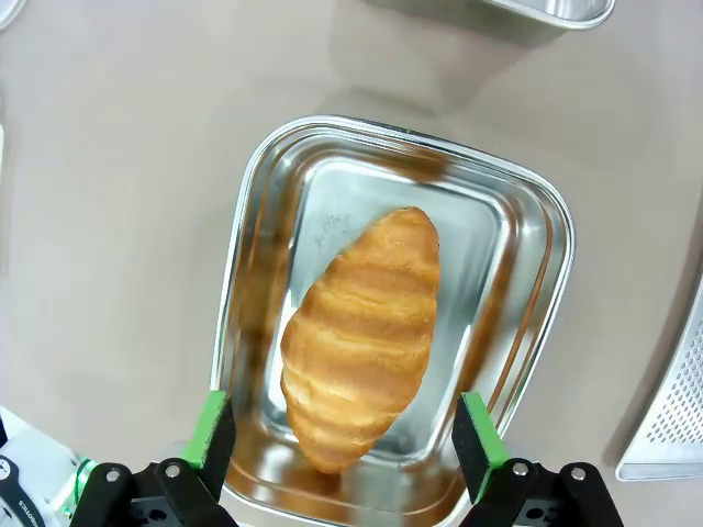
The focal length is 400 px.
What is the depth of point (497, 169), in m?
0.134
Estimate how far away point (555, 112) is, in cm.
17.0
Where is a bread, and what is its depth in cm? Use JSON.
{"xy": [363, 335], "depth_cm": 16.7}
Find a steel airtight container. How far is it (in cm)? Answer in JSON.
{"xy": [508, 265], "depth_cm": 17.9}
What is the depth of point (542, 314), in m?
0.142
